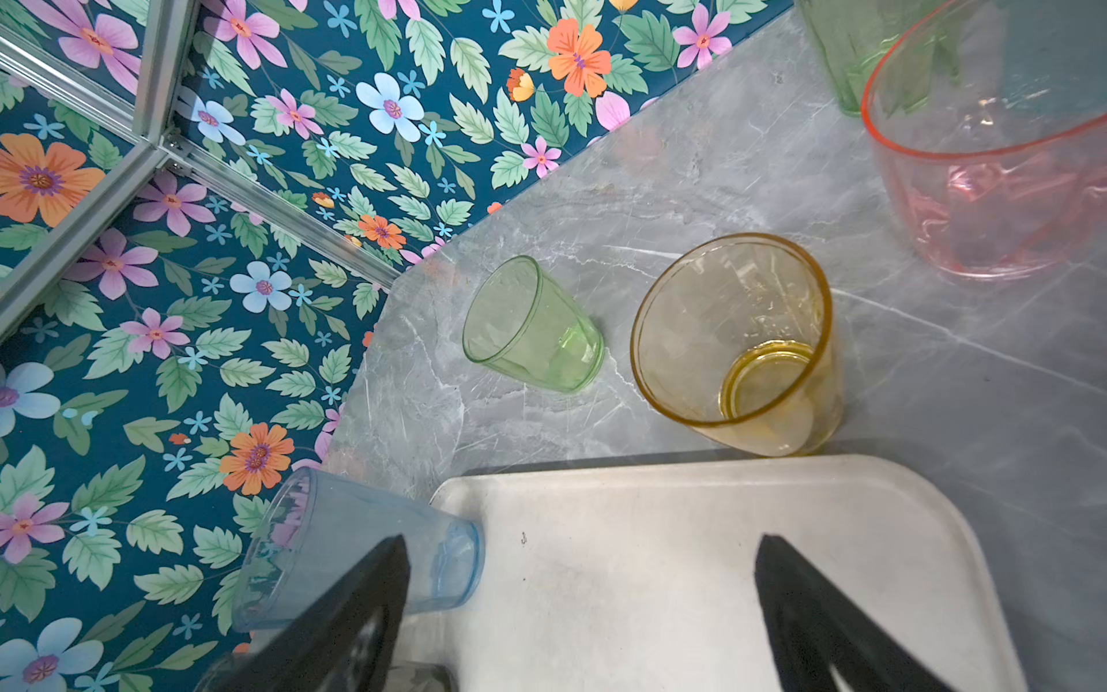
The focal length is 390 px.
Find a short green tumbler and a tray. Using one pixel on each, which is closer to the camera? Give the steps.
Short green tumbler: at (528, 333), depth ≈ 26.0 cm
Tray: at (613, 601), depth ≈ 22.9 cm
Depths: 22.9 < 26.0
Closer: tray
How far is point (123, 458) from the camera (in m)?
0.535
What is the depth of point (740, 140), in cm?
32.9
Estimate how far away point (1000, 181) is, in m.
0.129
